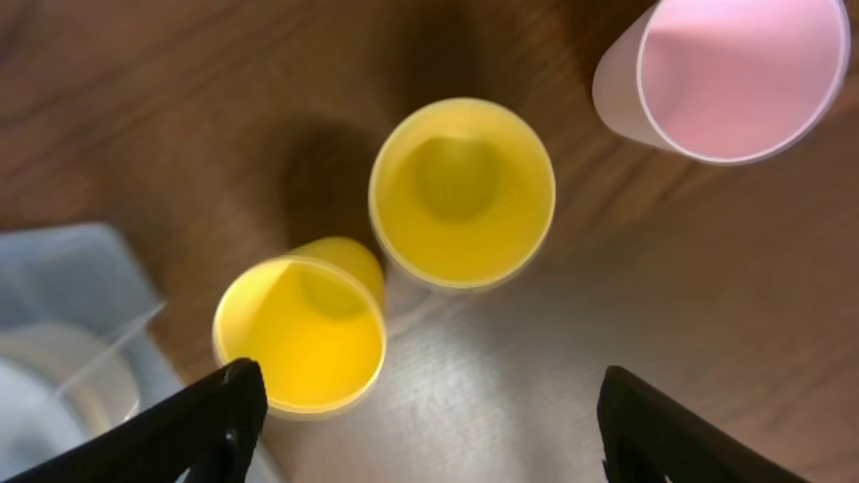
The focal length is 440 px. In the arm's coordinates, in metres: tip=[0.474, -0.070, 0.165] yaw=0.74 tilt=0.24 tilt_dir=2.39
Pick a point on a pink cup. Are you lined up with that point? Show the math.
Pink cup: at (732, 73)
Spot straight below the gripper: (430, 279)
Offset right in the picture ≈ 0.142 m
Offset up in the picture ≈ 0.094 m
Picture right, in the arm's axes = (cos(yaw), sin(yaw)) = (cos(0.74), sin(0.74)) = (0.738, 0.674)
Picture up, in the arm's axes = (-sin(yaw), cos(yaw)) = (-0.674, 0.738)
Move = offset right × picture right + offset up × picture up = 0.142 × (0.738, 0.674) + 0.094 × (-0.674, 0.738) = (0.041, 0.165) m
New position = tip + move = (0.474, -0.070) + (0.041, 0.165) = (0.515, 0.095) m
Distance to move = √(0.041² + 0.165²) = 0.170 m
Lined up (within 0.02 m)? 0.170 ≥ 0.02, so no
